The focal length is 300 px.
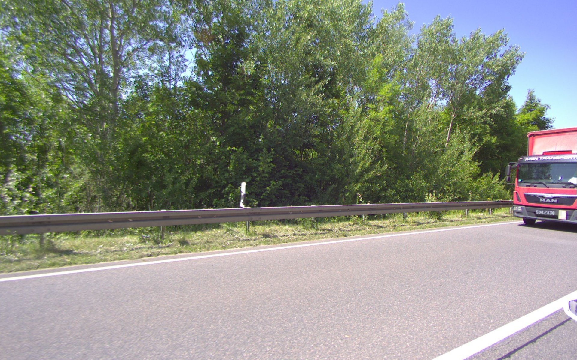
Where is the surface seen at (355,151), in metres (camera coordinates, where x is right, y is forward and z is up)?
(2.67, 12.18, 1.24)

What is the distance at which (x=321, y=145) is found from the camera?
1290cm

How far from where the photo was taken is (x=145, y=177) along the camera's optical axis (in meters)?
9.55

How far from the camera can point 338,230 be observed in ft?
26.1

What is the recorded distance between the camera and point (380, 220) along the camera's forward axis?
10.0 m

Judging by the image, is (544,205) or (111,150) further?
(544,205)

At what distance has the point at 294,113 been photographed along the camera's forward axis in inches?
443

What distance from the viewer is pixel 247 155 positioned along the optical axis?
11.0 m

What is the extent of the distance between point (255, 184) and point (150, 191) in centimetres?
351

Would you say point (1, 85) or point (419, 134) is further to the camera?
point (419, 134)

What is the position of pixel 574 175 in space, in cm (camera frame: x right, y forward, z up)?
(1102, 1150, 25)

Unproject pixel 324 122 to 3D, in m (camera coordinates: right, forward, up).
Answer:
(1.51, 13.38, 2.59)

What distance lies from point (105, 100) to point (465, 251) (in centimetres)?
1055

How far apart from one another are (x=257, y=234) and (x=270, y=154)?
13.7 ft

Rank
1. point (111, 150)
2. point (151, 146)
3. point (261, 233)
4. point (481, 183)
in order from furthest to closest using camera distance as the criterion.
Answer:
1. point (481, 183)
2. point (151, 146)
3. point (111, 150)
4. point (261, 233)

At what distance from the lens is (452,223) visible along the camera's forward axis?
10.5 metres

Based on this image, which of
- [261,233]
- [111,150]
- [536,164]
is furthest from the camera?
[536,164]

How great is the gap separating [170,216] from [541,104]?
104 ft

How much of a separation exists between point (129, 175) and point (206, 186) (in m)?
2.76

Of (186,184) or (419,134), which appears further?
(419,134)

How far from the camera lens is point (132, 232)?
7484mm

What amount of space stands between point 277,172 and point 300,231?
3.98m

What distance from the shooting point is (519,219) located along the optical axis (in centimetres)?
1222
